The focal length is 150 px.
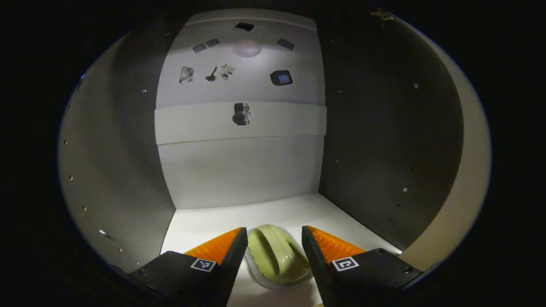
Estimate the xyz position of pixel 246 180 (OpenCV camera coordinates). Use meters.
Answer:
(-0.055, 0.062, 0.289)

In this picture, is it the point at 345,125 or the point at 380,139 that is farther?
the point at 345,125

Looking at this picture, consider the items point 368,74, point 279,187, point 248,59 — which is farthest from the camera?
point 279,187

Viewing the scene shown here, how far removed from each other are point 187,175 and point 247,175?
123mm

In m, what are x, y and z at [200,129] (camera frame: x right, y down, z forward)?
(-0.130, -0.051, 0.236)

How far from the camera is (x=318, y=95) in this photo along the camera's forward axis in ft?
0.97

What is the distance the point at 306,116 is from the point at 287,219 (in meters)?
0.24

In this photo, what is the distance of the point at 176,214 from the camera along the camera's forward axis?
0.23m

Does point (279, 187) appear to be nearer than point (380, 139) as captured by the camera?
No

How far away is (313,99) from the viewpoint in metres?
0.29

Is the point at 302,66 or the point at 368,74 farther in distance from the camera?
the point at 302,66

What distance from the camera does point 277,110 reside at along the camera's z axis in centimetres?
27.2

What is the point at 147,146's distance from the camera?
0.559 ft

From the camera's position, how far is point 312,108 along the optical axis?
0.29 m

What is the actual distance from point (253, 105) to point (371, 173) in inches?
9.93

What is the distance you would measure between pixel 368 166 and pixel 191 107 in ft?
1.09

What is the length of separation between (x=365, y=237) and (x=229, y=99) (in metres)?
0.38

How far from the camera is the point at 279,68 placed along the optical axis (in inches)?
10.07

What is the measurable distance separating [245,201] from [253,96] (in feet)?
0.82

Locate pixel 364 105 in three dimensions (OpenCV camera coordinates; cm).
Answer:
(15.9, -9.6, 20.4)

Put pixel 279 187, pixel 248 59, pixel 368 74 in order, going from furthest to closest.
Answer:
1. pixel 279 187
2. pixel 248 59
3. pixel 368 74

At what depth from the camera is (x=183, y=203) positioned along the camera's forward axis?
25.6cm

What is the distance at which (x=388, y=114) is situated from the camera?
6.32 inches
